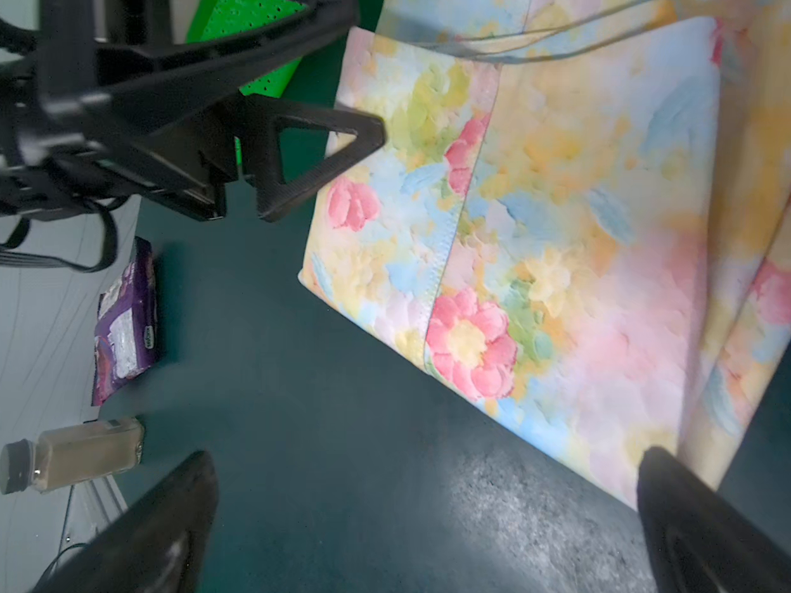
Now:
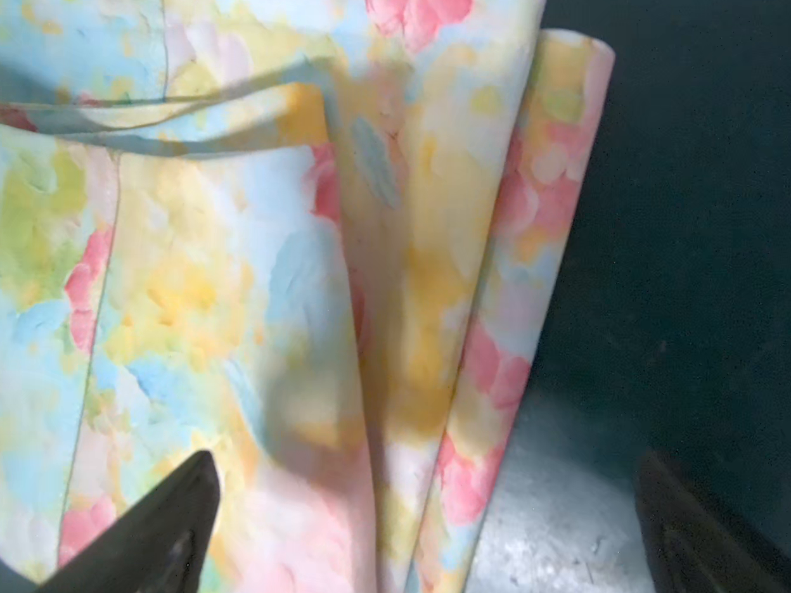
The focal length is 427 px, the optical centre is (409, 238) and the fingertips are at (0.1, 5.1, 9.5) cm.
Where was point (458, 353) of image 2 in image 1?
out of view
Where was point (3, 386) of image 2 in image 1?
[391, 220]
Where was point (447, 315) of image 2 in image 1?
[790, 152]
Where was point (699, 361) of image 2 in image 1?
out of view
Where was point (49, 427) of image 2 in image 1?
[426, 244]
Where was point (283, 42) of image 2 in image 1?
out of view
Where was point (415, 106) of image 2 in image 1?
[770, 5]
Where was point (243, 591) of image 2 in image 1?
[576, 356]
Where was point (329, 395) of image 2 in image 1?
[699, 192]
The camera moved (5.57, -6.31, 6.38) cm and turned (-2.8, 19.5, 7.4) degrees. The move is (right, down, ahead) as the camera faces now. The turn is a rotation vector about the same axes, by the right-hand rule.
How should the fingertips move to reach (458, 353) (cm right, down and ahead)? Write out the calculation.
Same point in image 1: out of view, so can't triangulate
Depth by eye ≈ 11.4 cm
Right of the camera ≈ 1.3 cm
Down from the camera ≈ 2.9 cm
Offset = (right, down, depth) − fingertips = (1.3, 2.9, 11.4) − (0.1, 5.1, 9.5) = (1.2, -2.2, 1.9) cm
Between the fingers? no
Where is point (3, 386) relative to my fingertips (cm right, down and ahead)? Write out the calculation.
Same point in image 1: (391, 220)
Lens distortion: small
Without the rotation = (391, 220) rotated by (2.8, -19.5, -7.4) degrees = (233, 209)
Parallax in x = 233 − 3 = 230 px
Pixels from centre = 233 − 409 = -176 px
Depth = (focal length × move right − pixels from centre × move ahead) / parallax = (427 × 5.57 − (-176) × 6.38) / 230 = (2378.39 − (-1122.88)) / 230 = 3501.27 / 230 = 15.2 cm
Right of the camera ≈ -14.6 cm
Down from the camera ≈ 4.9 cm
Offset = (right, down, depth) − fingertips = (-14.6, 4.9, 15.2) − (0.1, 5.1, 9.5) = (-14.7, -0.2, 5.7) cm
Between the fingers? no
